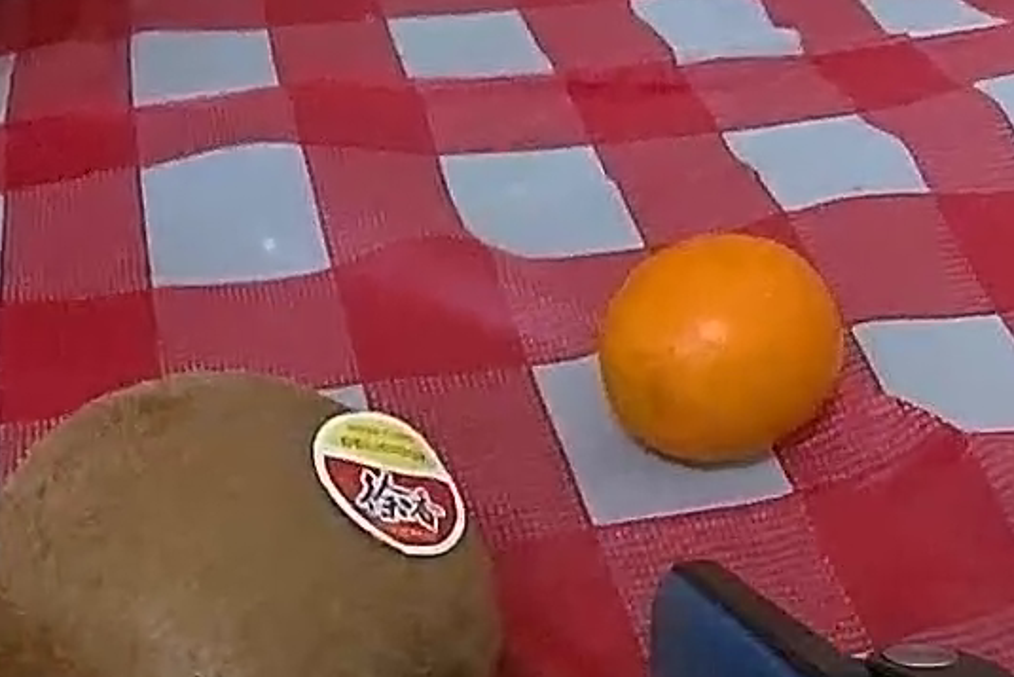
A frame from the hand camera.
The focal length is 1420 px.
After a horizontal flip of this frame, like a selfie preview, where would the kiwi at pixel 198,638 appear: right or left?

right

To place a cup beside the small orange fruit at pixel 724,338 on the side away from the kiwi, should it go left or right of the small orange fruit at pixel 724,338 in the image?

right

